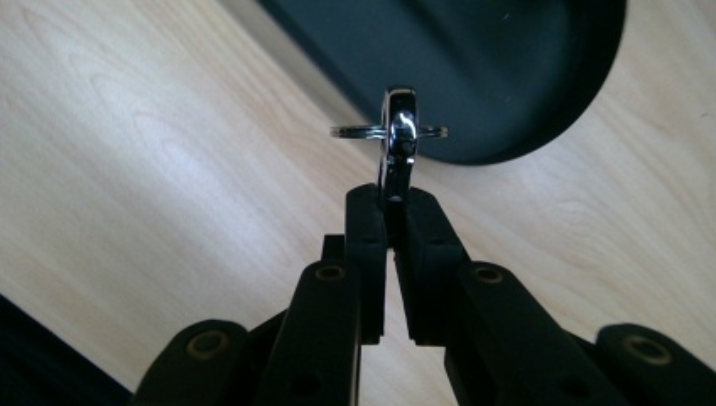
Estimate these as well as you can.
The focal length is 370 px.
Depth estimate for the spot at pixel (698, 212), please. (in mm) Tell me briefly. Estimated at 240 millimeters.
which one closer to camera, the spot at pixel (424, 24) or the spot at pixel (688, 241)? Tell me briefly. Looks like the spot at pixel (424, 24).
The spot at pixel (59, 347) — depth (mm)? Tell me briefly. Roughly 230 millimeters from the viewpoint.
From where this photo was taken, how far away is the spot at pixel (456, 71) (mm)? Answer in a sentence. The depth is 213 millimeters.
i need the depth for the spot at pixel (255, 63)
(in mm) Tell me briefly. Somewhere near 208 millimeters.
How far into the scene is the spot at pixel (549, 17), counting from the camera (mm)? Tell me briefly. Maybe 211 millimeters.
